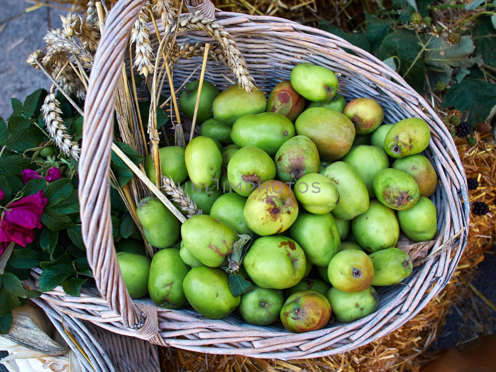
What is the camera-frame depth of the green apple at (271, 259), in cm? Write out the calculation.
Edges: (243, 261), (306, 261)
Physical span parallel to the image plane ≈ 7.0 cm
Apparent span = 306 - 243 = 63 px
Focal length ≈ 450 px
Depth = focal length × physical span / apparent span = 450 × 7.0 / 63 = 50.0 cm
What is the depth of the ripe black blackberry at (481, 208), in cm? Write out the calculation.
Edges: (471, 209), (489, 209)
Physical span parallel to the image plane ≈ 2.7 cm
Apparent span = 489 - 471 = 18 px
Depth = focal length × physical span / apparent span = 450 × 2.7 / 18 = 67.5 cm
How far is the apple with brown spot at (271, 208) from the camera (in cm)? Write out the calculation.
Edges: (271, 179), (271, 235)
Physical span parallel to the image plane ≈ 6.2 cm
Apparent span = 235 - 179 = 56 px
Depth = focal length × physical span / apparent span = 450 × 6.2 / 56 = 49.8 cm
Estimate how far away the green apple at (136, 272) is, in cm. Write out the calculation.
Edges: (126, 252), (139, 298)
Physical span parallel to the image plane ≈ 5.8 cm
Apparent span = √((139 - 126)² + (298 - 252)²) = 48 px
Depth = focal length × physical span / apparent span = 450 × 5.8 / 48 = 54.4 cm
